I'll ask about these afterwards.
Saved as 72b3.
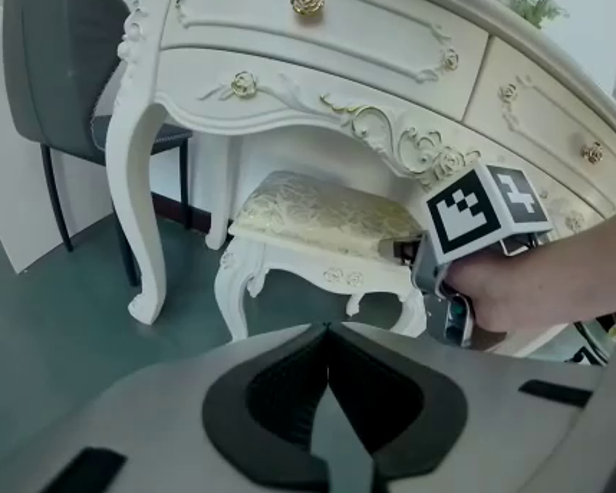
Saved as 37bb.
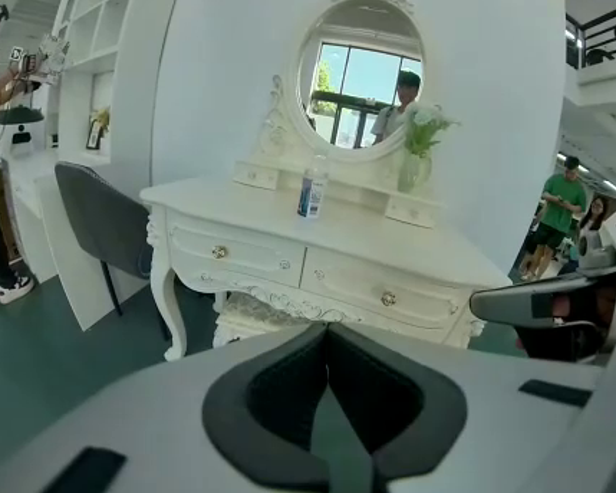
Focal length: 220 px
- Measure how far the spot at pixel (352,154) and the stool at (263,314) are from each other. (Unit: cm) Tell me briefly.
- It comes to 62.6 cm.
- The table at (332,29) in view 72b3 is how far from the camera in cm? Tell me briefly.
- Maybe 15.7 cm.
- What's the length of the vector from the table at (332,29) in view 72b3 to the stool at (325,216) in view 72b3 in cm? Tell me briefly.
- Best guess: 24.6 cm.
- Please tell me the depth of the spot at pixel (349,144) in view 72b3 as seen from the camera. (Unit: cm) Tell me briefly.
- The depth is 60.4 cm.
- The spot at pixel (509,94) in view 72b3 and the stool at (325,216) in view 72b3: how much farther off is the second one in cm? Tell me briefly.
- Something like 17.4 cm.
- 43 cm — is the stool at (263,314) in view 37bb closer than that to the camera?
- no
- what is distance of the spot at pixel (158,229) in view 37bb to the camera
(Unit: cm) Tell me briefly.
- Depth: 56.9 cm.
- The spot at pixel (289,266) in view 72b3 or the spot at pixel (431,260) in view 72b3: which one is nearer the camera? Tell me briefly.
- the spot at pixel (431,260) in view 72b3
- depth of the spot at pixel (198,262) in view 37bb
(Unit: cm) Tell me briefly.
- About 55.1 cm.
